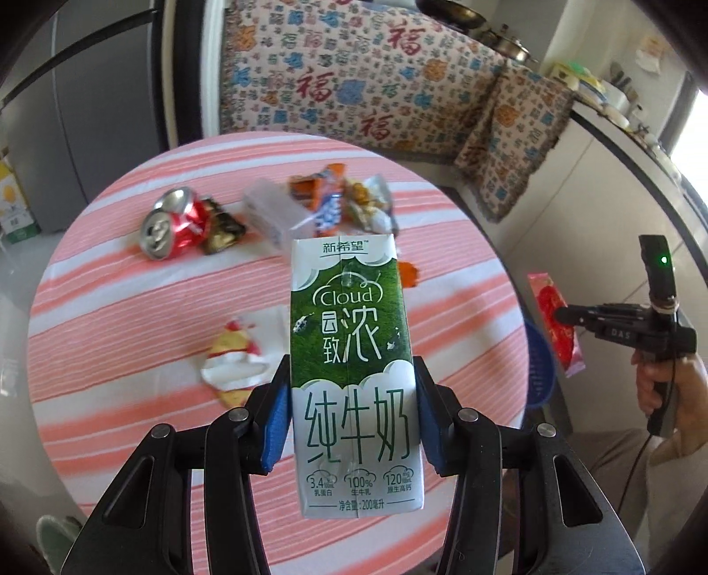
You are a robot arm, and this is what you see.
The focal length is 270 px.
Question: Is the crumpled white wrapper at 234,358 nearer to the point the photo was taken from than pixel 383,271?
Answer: No.

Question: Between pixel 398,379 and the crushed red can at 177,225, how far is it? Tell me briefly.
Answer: Around 249 mm.

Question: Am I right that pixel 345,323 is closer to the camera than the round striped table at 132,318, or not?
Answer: Yes.

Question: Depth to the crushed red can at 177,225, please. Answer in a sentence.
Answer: I'd say 225 mm.

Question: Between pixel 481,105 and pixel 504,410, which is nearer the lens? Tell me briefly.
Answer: Going with pixel 504,410.

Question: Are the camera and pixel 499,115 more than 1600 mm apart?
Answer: No.

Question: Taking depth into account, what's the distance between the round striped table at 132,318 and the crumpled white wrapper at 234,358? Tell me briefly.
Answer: 117 mm or so.

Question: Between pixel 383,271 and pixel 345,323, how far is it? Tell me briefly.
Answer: Straight line: 28 mm.

